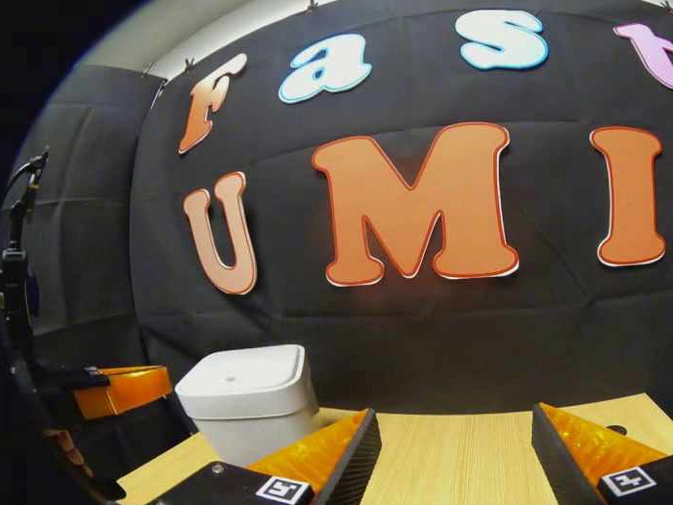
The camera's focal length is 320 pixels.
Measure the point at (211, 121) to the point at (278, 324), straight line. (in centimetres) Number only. 61.2
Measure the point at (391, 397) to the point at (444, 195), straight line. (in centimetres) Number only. 49.6
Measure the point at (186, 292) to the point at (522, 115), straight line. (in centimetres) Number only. 86.8
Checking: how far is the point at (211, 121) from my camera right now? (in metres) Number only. 0.707
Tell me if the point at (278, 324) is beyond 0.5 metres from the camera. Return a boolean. True
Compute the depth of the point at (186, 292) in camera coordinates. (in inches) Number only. 29.2
